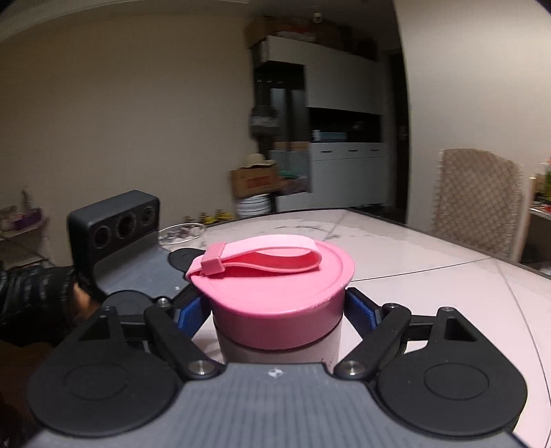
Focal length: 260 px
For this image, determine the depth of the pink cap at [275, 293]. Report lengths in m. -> ~0.117 m
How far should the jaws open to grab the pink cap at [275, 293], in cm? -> ~6.8 cm
